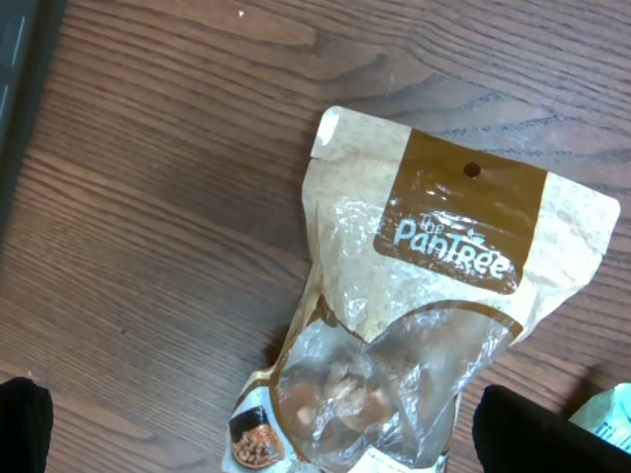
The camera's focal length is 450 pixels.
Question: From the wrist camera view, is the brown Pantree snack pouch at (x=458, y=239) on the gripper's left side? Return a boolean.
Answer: False

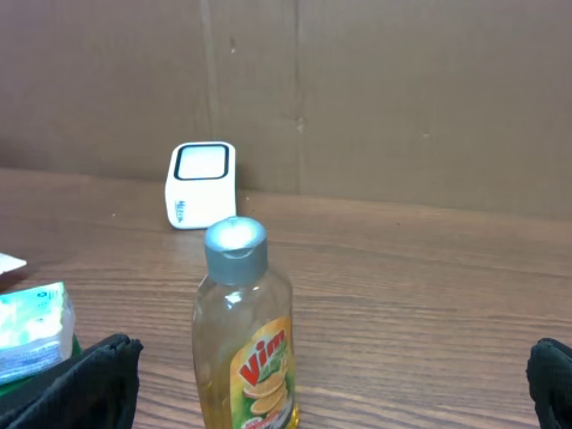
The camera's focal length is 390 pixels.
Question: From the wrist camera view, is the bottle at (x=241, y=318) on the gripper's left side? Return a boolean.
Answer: True

